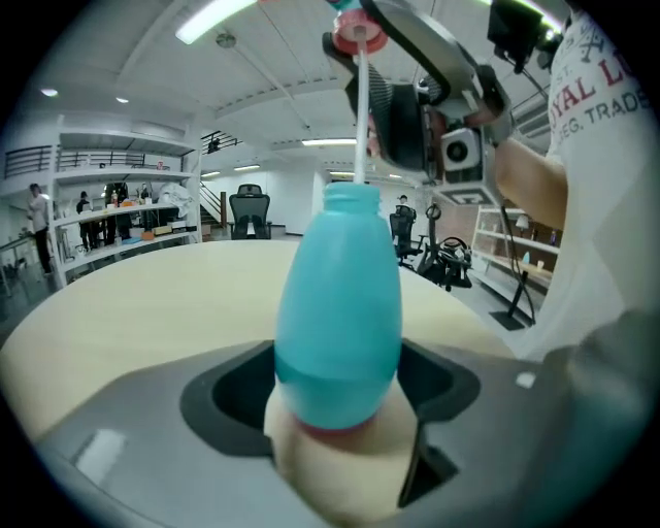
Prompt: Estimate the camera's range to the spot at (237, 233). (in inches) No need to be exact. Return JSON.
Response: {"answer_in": 74}

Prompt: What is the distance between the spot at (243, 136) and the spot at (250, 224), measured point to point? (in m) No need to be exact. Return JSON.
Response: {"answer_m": 2.75}

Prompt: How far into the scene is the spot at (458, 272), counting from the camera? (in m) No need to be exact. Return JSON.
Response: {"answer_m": 1.27}

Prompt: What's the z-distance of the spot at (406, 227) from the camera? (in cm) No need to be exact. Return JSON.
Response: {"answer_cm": 238}

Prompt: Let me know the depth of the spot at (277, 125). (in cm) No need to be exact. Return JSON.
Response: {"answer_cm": 260}

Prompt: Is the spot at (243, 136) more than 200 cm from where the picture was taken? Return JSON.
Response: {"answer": true}

